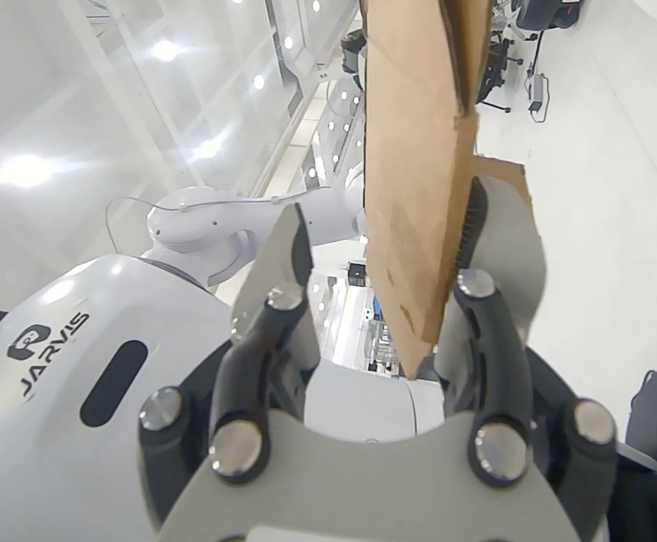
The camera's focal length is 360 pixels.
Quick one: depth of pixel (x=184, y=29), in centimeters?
445.8
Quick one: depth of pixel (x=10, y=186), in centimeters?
358.1
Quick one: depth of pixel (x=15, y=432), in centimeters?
28.1
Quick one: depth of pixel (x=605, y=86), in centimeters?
138.8
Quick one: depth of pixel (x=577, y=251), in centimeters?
163.6
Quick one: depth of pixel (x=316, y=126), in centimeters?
660.7
